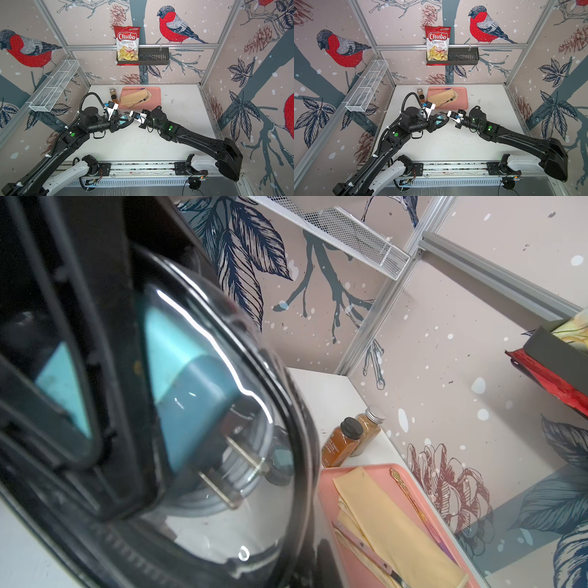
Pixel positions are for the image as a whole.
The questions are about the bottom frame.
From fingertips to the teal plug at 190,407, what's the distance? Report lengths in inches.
2.8

